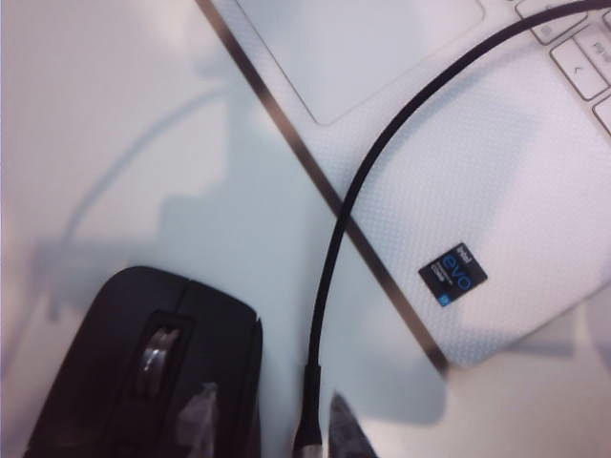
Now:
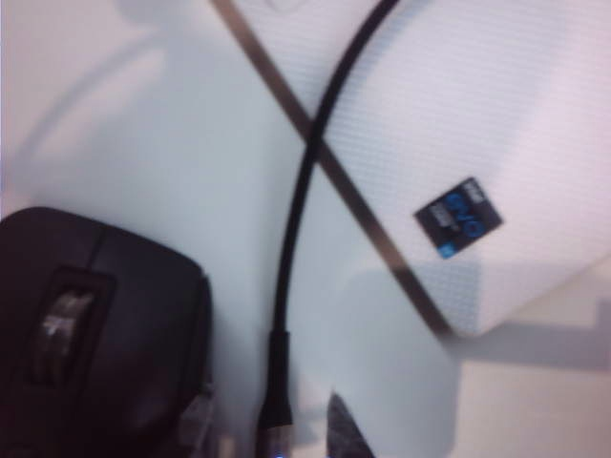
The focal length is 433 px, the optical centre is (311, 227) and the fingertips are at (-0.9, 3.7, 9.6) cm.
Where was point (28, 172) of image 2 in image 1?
[133, 243]
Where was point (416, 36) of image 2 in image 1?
[420, 141]
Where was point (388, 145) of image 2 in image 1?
[398, 218]
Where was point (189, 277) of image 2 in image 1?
[247, 320]
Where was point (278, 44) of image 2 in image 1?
[318, 147]
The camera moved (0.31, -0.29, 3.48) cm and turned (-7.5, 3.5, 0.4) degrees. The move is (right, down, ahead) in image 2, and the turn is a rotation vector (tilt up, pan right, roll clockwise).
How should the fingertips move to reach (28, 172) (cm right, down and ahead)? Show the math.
In image 1: (133, 243)
Lens distortion: small
Corrected for the turn = (133, 243) rotated by (7.5, -3.5, -0.4) degrees = (100, 187)
Shift in x = 100 − 28 = 72 px
Pixels from centre = 100 − 311 = -211 px
Depth = (focal length × move right − pixels from centre × move ahead) / shift = (433 × 0.31 − (-211) × 3.48) / 72 = (134.23 − (-734.28)) / 72 = 868.51 / 72 = 12.1 cm
Right of the camera = (x − centre x) × depth / focal length = (28 − 311) × 12.1 / 433 = -7.9 cm
Down from the camera = (y − centre y) × depth / focal length = (172 − 227) × 12.1 / 433 = -1.5 cm
Offset = (right, down, depth) − fingertips = (-7.9, -1.5, 12.1) − (-0.9, 3.7, 9.6) = (-7.0, -5.2, 2.5) cm
Between the fingers? no
